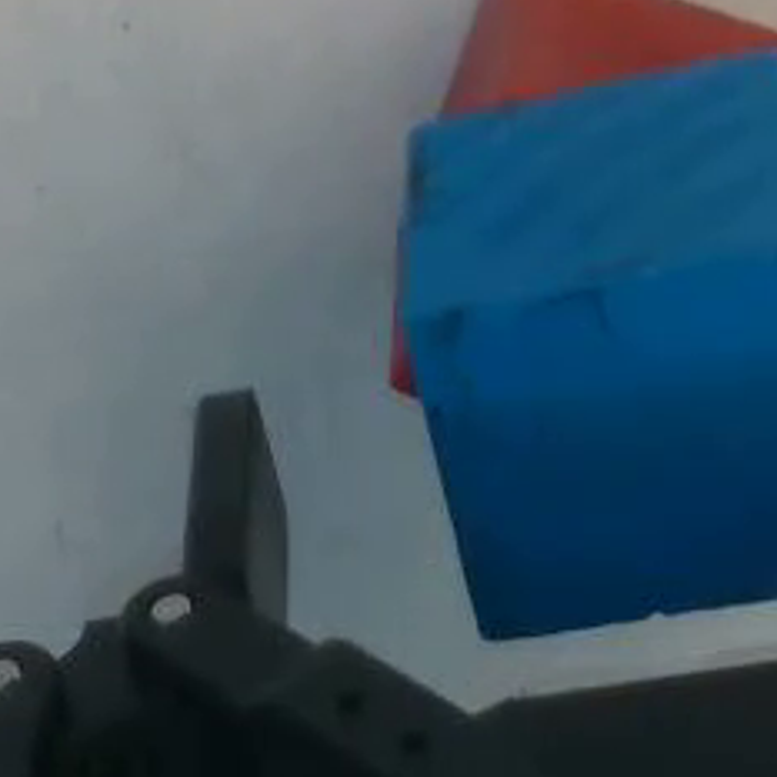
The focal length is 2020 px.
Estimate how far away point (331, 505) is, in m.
0.366
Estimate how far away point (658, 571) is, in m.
0.243
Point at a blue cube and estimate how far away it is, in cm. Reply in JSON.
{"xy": [618, 251], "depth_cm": 22.3}
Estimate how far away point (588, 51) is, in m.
0.279
